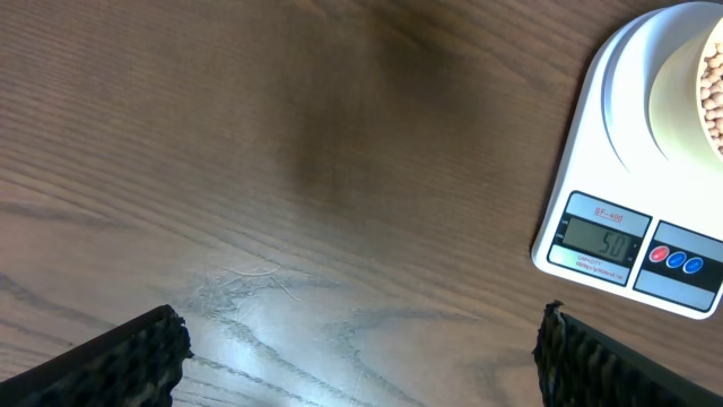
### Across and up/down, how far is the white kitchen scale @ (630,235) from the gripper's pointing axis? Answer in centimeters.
19.5 to the right and 6.6 down

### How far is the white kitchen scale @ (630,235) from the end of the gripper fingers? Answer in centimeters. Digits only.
26.0

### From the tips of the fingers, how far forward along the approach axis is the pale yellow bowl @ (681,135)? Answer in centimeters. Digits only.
15.5

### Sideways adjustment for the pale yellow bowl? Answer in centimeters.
20.1 to the right

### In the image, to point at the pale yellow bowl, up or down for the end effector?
up

